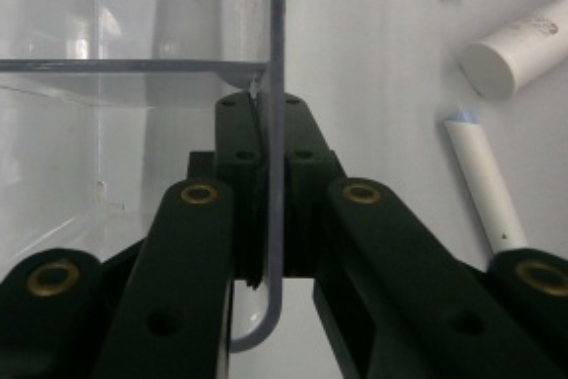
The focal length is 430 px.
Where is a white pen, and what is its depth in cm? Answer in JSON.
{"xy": [478, 162], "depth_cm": 17.3}
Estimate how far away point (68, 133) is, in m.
0.17
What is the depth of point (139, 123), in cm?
19.3
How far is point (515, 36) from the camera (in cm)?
16.3
